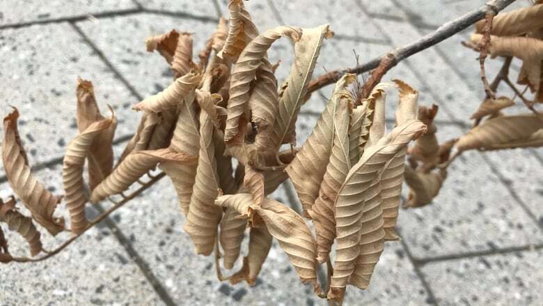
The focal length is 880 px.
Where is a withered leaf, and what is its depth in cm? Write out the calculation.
Position in the image: (360, 215)
Opposite edges: (332, 298), (399, 125)
Span in pixels = sqrt((399 - 332)^2 + (298 - 125)^2) = 186 px
True span ≈ 6.8 cm
Depth = focal length * true span / span in pixels = 880 * 6.8 / 186 = 32.2 cm
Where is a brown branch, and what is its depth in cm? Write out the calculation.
Position in the image: (92, 222)
Opposite edges: (16, 261), (165, 173)
Span in pixels = sqrt((165 - 16)^2 + (261 - 173)^2) = 173 px
True span ≈ 8.2 cm
Depth = focal length * true span / span in pixels = 880 * 8.2 / 173 = 41.7 cm
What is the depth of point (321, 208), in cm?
33.1
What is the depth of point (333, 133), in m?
0.33
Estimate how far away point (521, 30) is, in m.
0.40
